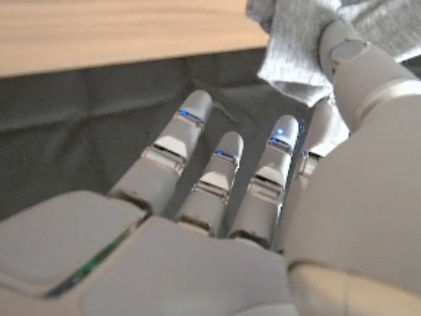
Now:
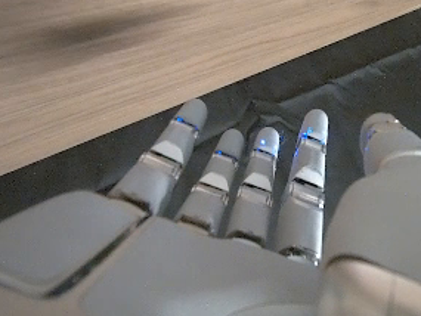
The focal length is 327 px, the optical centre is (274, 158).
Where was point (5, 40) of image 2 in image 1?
out of view
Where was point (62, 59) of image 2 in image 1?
out of view
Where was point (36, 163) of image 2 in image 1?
out of view
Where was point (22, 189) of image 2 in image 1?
out of view
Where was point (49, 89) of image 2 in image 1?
out of view
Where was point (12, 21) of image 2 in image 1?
out of view
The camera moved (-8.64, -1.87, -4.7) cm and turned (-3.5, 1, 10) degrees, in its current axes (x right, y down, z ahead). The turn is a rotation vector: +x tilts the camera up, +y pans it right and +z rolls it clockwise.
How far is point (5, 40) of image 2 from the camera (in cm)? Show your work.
Same point in image 1: out of view, so can't triangulate
Depth: about 16.9 cm
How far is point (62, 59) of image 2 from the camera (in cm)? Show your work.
Same point in image 1: out of view, so can't triangulate
Depth: about 20.5 cm
